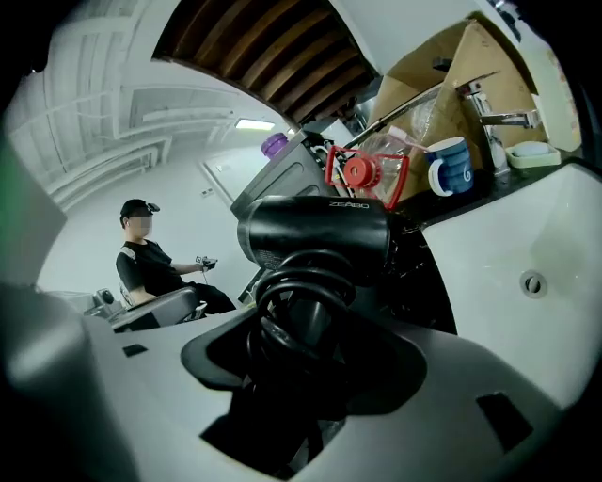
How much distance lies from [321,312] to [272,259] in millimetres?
60

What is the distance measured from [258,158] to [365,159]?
10.609ft

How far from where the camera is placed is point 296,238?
0.11 m

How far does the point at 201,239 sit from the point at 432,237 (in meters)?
2.12

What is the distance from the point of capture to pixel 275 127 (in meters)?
3.44

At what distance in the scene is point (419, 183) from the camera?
23.8 centimetres

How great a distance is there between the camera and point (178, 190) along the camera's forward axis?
5.052 feet

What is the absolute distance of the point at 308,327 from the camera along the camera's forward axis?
3.30 inches

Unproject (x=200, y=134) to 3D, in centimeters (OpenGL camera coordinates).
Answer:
(-163.1, 172.5, -172.7)

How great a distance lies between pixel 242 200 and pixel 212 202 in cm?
167.9

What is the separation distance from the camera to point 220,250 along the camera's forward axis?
5.956ft

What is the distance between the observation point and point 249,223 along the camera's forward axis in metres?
0.12

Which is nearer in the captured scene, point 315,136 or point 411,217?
point 411,217

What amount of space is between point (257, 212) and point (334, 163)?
0.40 m

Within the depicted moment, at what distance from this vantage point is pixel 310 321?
0.280 feet

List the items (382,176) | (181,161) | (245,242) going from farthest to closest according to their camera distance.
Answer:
(181,161) → (382,176) → (245,242)

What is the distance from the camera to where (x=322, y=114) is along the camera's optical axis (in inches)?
64.19

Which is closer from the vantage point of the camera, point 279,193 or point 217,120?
point 279,193

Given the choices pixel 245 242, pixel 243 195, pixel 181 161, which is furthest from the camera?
pixel 181 161

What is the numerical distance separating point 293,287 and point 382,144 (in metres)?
0.39

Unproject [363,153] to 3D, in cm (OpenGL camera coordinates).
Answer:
(14.9, 20.1, -29.0)

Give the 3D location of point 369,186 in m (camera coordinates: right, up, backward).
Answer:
(0.161, 0.122, -0.302)

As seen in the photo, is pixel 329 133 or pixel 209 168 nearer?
pixel 329 133
